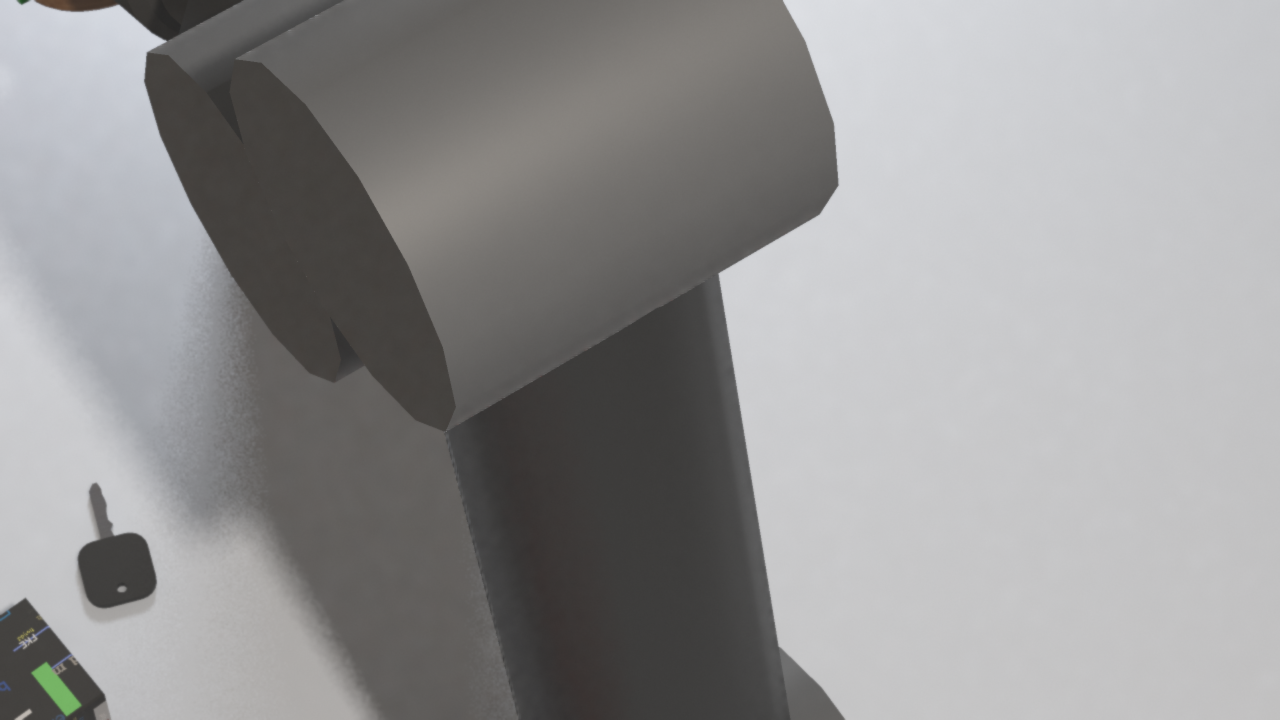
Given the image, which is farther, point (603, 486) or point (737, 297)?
point (737, 297)

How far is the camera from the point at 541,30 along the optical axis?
0.911 m

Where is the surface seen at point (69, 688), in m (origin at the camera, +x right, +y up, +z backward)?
(-0.210, -0.121, -1.366)

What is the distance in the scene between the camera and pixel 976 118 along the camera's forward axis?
152.8cm

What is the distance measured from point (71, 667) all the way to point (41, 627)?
20 mm

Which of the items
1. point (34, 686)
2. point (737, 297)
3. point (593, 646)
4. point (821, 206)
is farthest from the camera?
point (737, 297)

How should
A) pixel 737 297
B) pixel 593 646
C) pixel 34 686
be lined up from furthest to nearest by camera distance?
pixel 737 297
pixel 34 686
pixel 593 646

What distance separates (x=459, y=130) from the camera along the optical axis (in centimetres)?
89.8

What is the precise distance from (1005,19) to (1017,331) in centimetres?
14.7

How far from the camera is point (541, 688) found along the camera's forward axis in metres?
1.088

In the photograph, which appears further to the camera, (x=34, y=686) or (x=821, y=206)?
(x=34, y=686)

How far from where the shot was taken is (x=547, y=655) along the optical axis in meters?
1.070

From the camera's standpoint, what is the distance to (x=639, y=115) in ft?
2.988

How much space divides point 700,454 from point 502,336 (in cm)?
11.8

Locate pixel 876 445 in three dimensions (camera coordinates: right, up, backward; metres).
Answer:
(0.093, -0.034, -1.458)

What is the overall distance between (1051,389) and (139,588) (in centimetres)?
36.6

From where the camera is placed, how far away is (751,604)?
1.082 metres

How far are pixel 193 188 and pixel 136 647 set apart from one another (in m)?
0.356

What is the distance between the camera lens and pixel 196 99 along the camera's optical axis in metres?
1.034

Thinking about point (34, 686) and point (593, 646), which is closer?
point (593, 646)

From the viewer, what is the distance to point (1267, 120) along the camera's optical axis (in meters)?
1.532

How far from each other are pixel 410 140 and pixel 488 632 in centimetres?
54.4

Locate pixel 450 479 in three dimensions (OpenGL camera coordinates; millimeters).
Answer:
(-74, -47, -1446)
